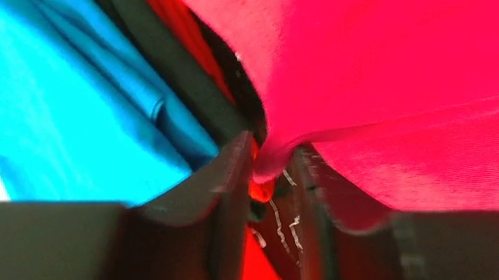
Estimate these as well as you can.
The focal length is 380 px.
Is the gripper to the right or left of the blue t-shirt at pixel [77, 120] in the image?
right
Does forward motion of 0.04m put the gripper's fingertips on the far side of the point level with the blue t-shirt at pixel [77, 120]?
yes
